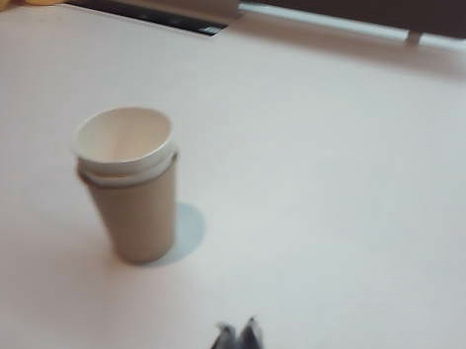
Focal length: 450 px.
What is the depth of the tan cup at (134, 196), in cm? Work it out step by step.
True size ≈ 13.1 cm
Edges: (117, 110), (147, 261)
Size in pixels = √((147 − 117)² + (261 − 110)²) = 154 px
Depth = focal length × true size ÷ size in pixels = 450 × 13.1 ÷ 154 = 38.3 cm
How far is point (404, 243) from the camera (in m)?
0.411
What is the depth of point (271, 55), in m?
0.721
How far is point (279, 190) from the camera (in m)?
0.463
